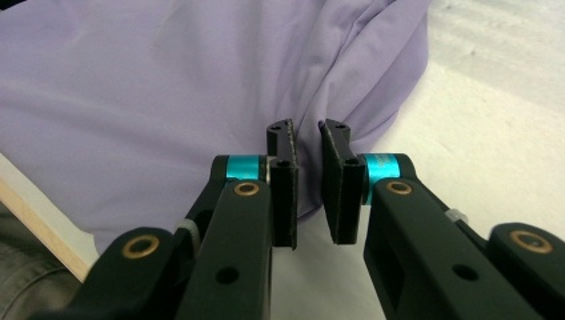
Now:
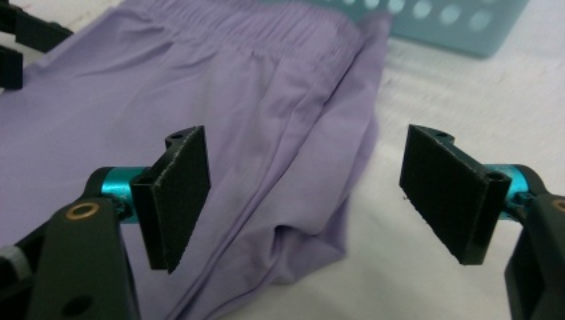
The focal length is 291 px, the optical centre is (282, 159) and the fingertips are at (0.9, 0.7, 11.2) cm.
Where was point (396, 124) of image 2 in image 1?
[460, 50]
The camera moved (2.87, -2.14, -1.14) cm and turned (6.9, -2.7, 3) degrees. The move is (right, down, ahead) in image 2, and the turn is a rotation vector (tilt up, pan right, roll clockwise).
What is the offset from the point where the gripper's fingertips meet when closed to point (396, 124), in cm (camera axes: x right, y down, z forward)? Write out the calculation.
Match in image 1: (460, 50)
Lens distortion: small
With the camera's turn undone = (460, 50) rotated by (-6.9, 2.7, -3) degrees = (467, 77)
Shift in x = 467 - 396 = 71 px
Pixels from centre = 467 - 282 = 185 px
Depth = (focal length * move right - pixels from centre * move ahead) / shift = (291 * 2.87 - 185 * (-1.14)) / 71 = (835.17 - (-210.9)) / 71 = 1046.07 / 71 = 14.7 cm
Right of the camera = (x - centre x) * depth / focal length = (396 - 282) * 14.7 / 291 = 5.8 cm
Down from the camera = (y - centre y) * depth / focal length = (124 - 159) * 14.7 / 291 = -1.8 cm
From the fingertips = (right, down, depth) - fingertips = (5.8, -1.8, 14.7) - (0.9, 0.7, 11.2) = (4.9, -2.5, 3.5) cm
If I closed now, would that point be between the fingertips? no
